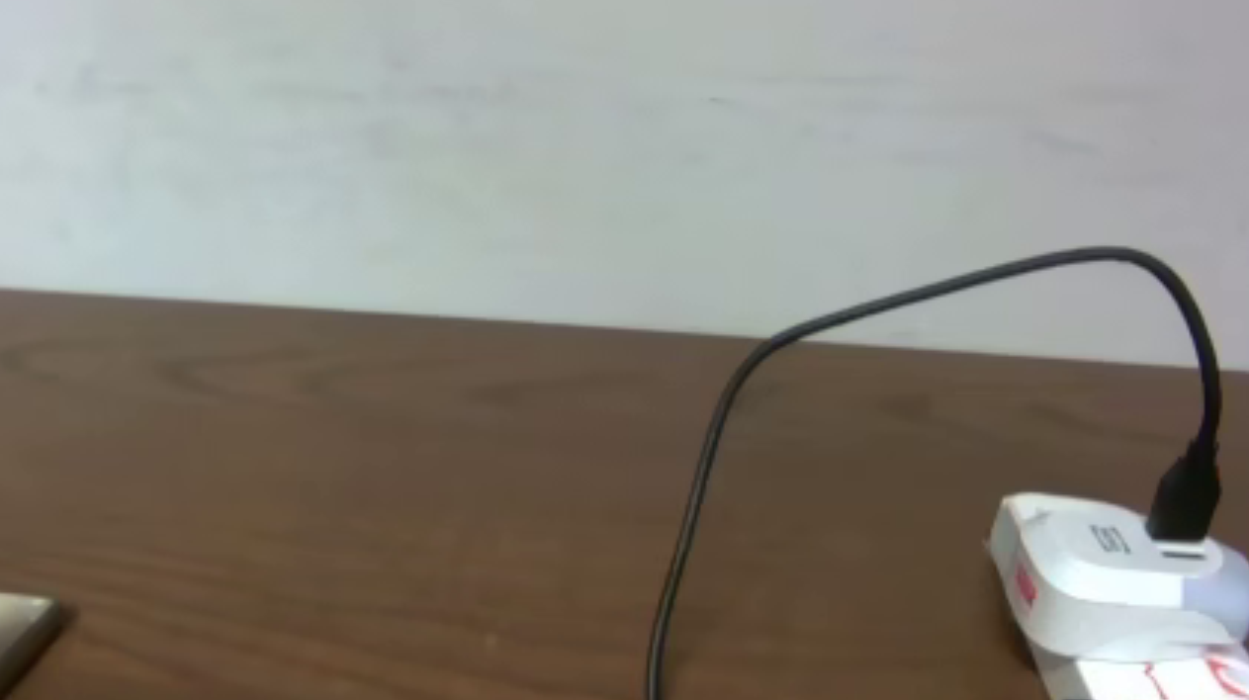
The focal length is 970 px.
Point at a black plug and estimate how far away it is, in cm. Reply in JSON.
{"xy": [1191, 484], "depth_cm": 30.9}
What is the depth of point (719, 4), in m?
0.519
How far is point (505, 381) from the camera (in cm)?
56.0
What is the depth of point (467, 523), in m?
0.434
